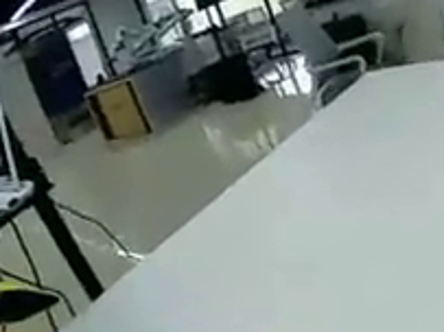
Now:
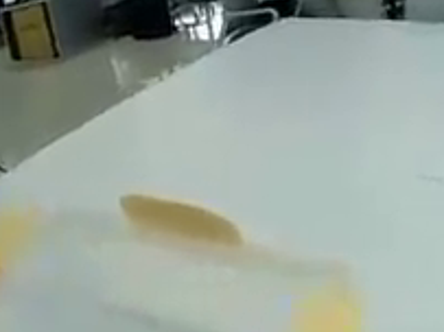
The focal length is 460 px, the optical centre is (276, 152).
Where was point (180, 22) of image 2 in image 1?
[265, 81]
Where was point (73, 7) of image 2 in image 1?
[157, 82]
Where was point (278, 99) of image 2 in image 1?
[386, 157]
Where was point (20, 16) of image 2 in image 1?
[106, 97]
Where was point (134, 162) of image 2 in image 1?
[265, 238]
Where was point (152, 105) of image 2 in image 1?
[267, 180]
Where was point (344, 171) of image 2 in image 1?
out of view
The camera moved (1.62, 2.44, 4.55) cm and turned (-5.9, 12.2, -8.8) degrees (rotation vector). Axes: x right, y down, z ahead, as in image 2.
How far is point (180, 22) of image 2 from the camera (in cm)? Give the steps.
Match in image 1: (265, 81)
Lens distortion: too large to triangulate
Depth by eye ≈ 434.0 cm
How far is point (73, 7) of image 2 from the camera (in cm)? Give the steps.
Match in image 1: (157, 82)
Lens distortion: too large to triangulate
Depth by eye ≈ 399.4 cm
